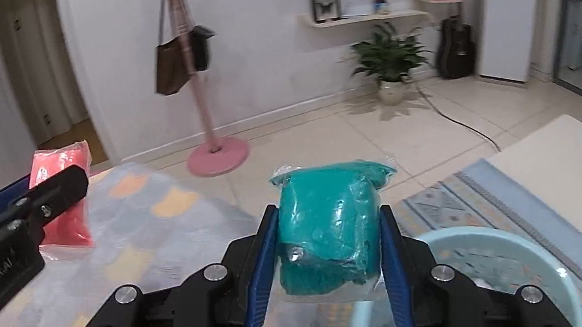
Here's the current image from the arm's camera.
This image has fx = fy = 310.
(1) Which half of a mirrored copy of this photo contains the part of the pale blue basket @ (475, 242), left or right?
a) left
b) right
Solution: a)
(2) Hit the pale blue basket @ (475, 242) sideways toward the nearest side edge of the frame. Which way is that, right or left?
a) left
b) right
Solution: b)
